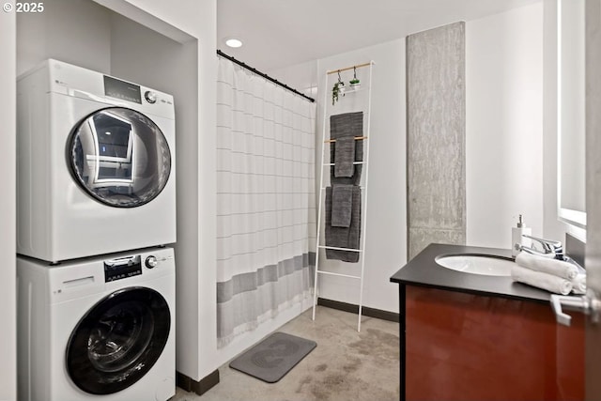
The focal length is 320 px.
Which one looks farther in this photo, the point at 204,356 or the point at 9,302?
the point at 204,356

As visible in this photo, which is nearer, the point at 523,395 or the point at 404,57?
the point at 523,395

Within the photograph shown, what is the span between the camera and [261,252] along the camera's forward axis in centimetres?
266

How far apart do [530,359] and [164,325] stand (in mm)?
1724

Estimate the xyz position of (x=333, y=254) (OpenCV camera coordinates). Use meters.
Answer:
(0.33, 0.54, 3.14)

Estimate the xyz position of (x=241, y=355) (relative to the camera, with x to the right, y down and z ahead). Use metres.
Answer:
(-0.45, 1.19, 2.42)

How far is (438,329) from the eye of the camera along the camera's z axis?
1.29 metres

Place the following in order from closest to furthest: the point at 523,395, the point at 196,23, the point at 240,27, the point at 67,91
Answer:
1. the point at 523,395
2. the point at 67,91
3. the point at 196,23
4. the point at 240,27

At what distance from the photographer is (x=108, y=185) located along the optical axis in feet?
5.16

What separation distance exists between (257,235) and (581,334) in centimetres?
204

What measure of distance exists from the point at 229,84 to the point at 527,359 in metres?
2.25

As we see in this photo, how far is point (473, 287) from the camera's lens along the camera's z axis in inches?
47.6

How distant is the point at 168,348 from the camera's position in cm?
183

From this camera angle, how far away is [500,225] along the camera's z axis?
2.54m

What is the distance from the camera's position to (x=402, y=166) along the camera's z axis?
2.96 metres

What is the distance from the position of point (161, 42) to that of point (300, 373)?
242cm

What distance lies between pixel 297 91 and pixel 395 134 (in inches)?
41.7

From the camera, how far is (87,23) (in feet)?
7.13

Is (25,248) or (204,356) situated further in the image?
(204,356)

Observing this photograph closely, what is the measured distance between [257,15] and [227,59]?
55cm

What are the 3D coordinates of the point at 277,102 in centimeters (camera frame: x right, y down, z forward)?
(-21, -88, 283)

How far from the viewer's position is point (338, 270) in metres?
3.33

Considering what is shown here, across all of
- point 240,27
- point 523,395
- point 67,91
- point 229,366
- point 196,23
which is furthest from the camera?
point 240,27
